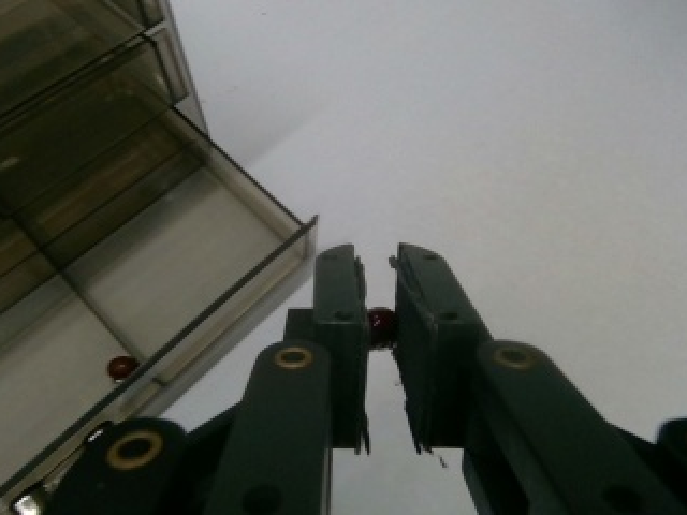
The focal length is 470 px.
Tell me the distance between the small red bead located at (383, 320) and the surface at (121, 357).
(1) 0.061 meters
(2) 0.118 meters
2
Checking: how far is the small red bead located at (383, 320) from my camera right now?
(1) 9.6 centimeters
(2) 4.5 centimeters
1
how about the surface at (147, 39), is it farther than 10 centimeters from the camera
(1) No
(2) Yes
2
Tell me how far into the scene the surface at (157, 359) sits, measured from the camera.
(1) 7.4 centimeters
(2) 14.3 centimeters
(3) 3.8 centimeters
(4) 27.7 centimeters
2
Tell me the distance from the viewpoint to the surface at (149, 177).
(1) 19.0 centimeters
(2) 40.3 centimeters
1
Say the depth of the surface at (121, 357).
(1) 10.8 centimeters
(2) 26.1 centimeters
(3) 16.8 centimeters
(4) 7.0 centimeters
3
